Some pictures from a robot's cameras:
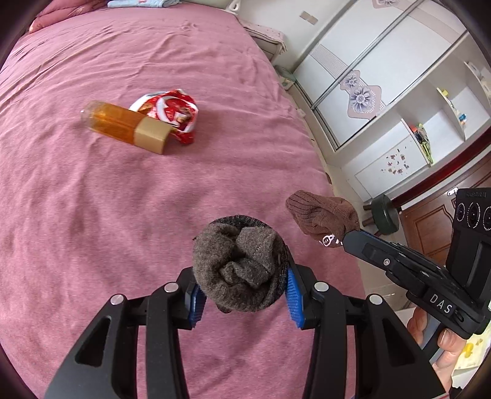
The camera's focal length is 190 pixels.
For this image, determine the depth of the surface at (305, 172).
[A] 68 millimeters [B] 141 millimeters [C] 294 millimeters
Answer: [C]
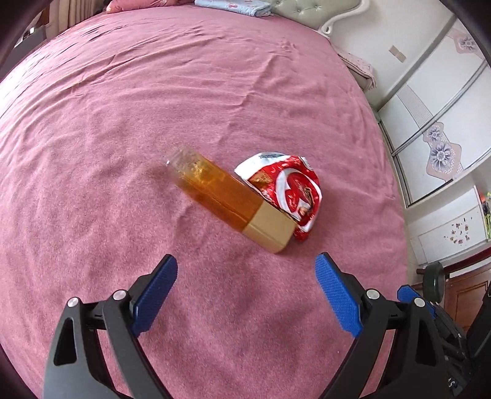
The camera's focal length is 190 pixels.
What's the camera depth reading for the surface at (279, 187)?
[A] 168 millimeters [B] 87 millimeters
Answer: [A]
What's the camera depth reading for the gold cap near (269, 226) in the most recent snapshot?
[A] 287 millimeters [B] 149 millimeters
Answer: [B]
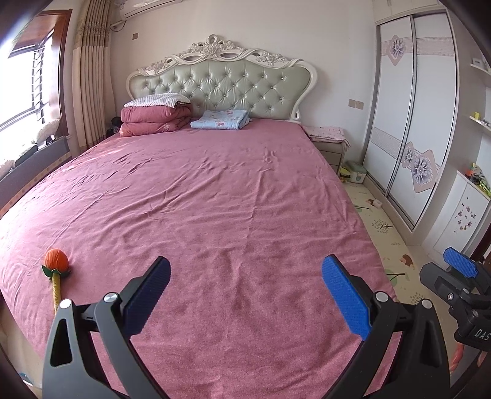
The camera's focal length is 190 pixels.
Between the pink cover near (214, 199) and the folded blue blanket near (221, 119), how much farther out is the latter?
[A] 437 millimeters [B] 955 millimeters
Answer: [B]
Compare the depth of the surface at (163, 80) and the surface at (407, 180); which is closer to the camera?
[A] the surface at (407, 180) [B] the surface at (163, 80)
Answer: [A]
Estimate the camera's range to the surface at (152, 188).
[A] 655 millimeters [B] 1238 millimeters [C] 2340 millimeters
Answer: [A]
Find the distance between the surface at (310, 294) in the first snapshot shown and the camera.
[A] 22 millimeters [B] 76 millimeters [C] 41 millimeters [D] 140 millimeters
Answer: [B]
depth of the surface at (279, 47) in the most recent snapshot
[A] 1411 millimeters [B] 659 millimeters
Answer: [A]
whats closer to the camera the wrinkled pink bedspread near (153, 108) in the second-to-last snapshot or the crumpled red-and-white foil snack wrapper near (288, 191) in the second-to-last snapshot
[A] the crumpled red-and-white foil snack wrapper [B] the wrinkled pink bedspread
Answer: [A]
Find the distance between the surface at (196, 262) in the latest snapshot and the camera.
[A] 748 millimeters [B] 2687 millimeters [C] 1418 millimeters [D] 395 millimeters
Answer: [D]
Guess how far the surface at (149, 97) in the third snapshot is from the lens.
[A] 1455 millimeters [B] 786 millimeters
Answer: [A]
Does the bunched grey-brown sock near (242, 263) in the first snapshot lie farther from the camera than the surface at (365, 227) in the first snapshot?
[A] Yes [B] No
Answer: [B]
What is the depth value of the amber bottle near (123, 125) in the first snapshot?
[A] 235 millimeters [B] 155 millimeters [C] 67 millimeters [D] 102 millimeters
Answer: [B]
